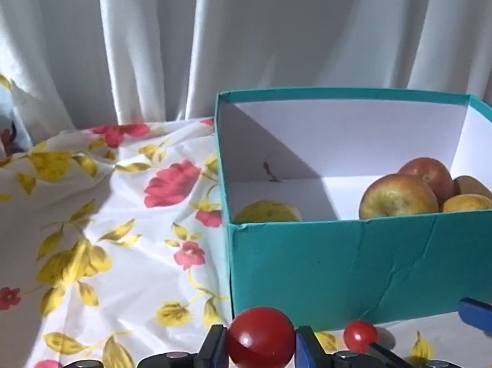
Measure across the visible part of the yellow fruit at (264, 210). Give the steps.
Real size ≈ 4.8 cm
Endpoints: (238, 212), (297, 209)
Size in the image = √((297 - 238)² + (212 - 209)²) = 59 px
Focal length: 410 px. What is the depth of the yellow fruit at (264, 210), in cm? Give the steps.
Depth = focal length × real size / size in the image = 410 × 4.8 / 59 = 33.4 cm
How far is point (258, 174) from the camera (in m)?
0.447
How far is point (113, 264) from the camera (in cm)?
35.5
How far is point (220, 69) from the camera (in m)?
0.512
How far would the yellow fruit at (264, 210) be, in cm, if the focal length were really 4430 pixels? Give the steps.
Depth = focal length × real size / size in the image = 4430 × 4.8 / 59 = 360.4 cm
